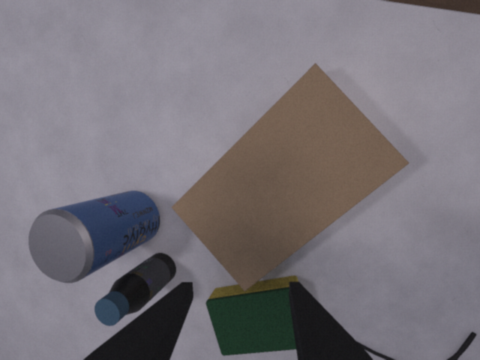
In this image, the box at (288,178) sits on the gripper's right.
Given the surface at (343,160) and the sponge at (253,317), the closer one to the gripper is the surface at (343,160).
In the wrist camera view, aligning the jaws with the surface at (227,29) takes a move of 3.2 centimetres left and 18.0 centimetres up.
The gap from the gripper tips to the bottle is around 21.7 centimetres.
